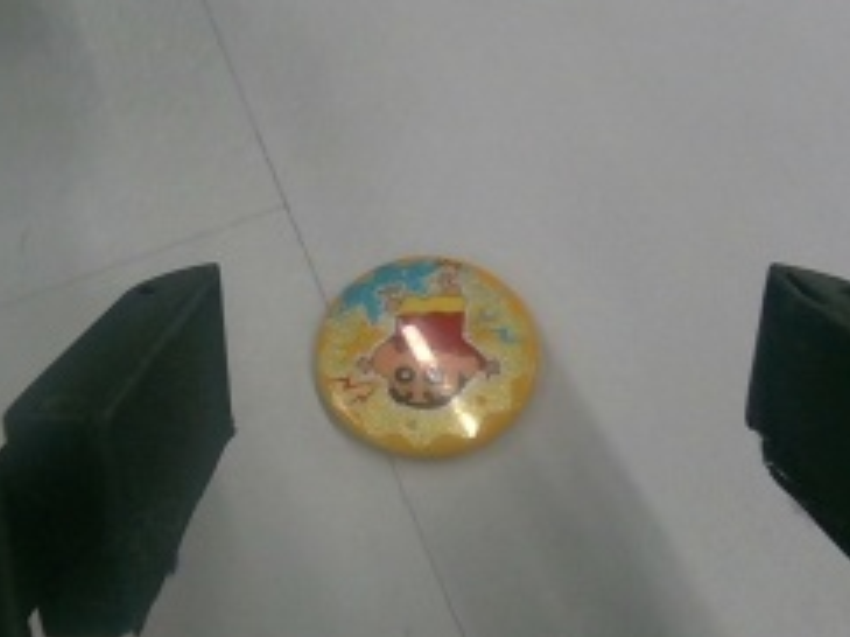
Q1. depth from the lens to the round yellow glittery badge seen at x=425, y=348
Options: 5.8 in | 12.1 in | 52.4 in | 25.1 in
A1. 5.8 in

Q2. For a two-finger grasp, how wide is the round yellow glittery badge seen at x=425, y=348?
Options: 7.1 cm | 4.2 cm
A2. 4.2 cm

